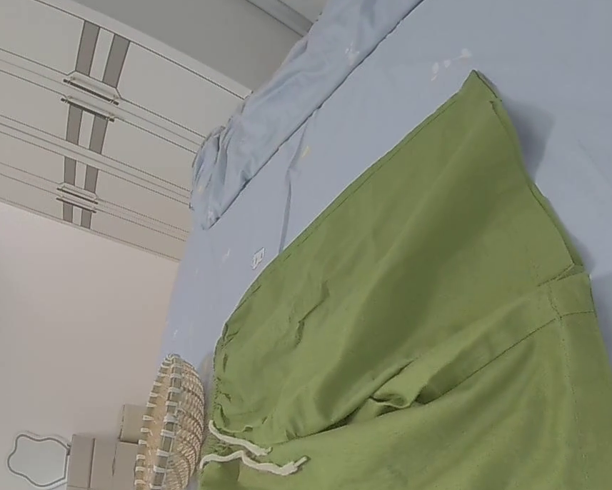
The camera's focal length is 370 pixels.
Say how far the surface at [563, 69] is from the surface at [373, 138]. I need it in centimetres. 23.1 cm
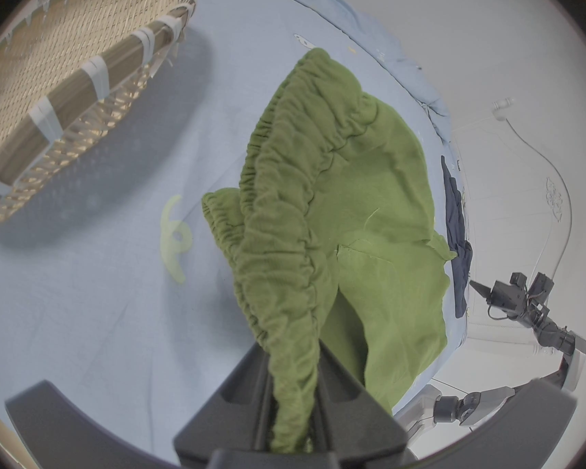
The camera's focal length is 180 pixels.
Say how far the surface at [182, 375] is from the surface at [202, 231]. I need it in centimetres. 10.5 cm
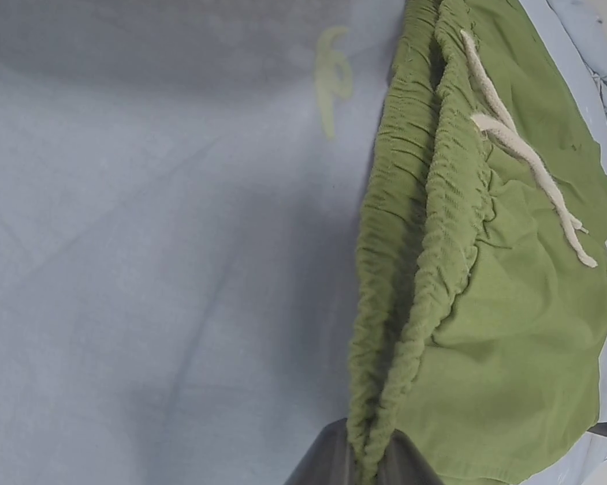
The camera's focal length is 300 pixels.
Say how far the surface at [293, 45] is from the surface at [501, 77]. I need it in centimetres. 12.8 cm
